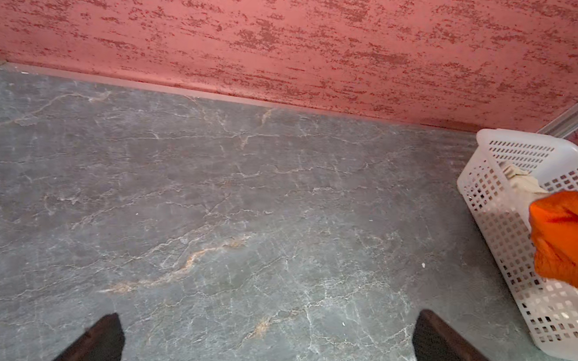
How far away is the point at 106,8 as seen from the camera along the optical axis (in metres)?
0.395

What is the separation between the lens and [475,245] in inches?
21.21

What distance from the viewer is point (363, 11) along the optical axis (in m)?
0.450

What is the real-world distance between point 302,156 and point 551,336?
16.42 inches

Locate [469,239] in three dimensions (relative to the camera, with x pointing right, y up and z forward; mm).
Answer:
(308, -92, 541)

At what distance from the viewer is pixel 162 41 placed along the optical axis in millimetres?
451

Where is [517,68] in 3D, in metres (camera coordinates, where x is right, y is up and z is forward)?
(0.441, 0.205, 0.596)

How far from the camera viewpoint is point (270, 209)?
1.454 ft

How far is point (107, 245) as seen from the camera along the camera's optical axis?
345mm

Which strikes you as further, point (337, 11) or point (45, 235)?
point (337, 11)

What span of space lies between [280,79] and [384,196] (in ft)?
0.888

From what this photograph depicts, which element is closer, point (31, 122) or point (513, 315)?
point (31, 122)

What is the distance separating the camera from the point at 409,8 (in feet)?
1.498

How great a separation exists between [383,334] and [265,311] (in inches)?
6.23

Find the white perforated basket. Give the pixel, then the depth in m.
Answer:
(506, 226), 0.491 m

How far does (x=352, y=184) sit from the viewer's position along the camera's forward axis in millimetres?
519

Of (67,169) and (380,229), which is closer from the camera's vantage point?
(67,169)

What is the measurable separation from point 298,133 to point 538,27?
439mm
